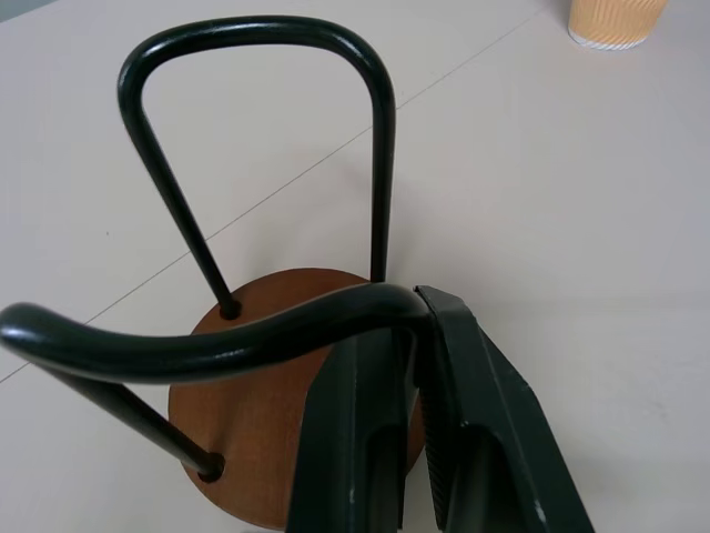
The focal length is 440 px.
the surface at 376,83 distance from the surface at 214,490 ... 13.1cm
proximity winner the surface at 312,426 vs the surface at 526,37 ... the surface at 312,426
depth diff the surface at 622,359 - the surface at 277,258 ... -5.1cm
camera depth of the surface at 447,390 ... 6.4cm
